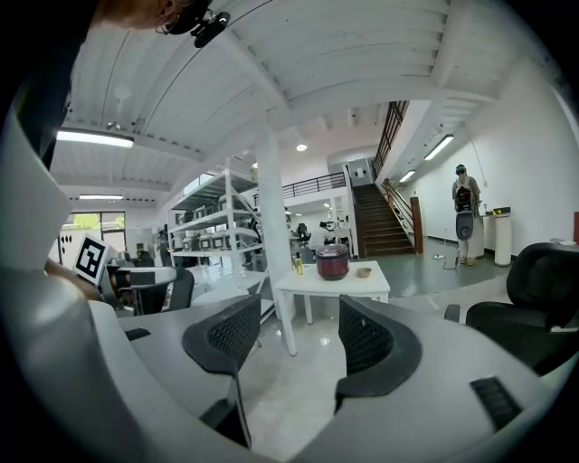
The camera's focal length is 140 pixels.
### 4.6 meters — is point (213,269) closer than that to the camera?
Yep

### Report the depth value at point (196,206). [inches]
Estimated at 84.4 inches.

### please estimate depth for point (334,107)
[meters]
Approximately 1.361 meters.

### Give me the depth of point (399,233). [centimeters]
313.8 centimeters from the camera.

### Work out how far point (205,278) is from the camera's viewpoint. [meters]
Roughly 1.710 meters.

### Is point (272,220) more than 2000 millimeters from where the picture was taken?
Nope

